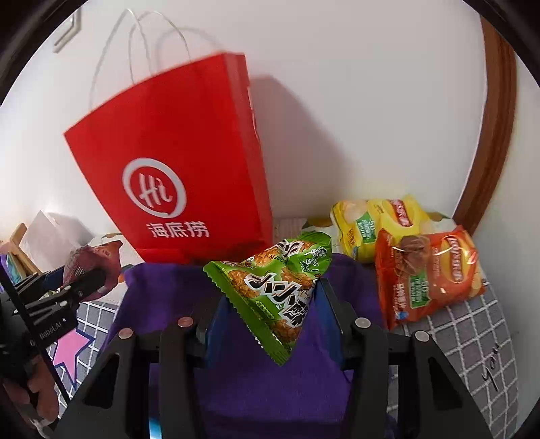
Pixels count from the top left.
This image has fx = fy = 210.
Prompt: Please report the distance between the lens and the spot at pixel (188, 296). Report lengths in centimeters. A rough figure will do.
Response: 26 cm

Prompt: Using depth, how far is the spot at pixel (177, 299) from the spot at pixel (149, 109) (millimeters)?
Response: 243 mm

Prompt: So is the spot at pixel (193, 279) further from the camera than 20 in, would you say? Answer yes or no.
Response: no

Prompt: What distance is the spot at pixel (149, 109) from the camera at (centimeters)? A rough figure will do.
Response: 14 cm

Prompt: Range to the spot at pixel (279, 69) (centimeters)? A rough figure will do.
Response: 21 cm

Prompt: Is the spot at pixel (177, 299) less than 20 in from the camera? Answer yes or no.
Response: yes

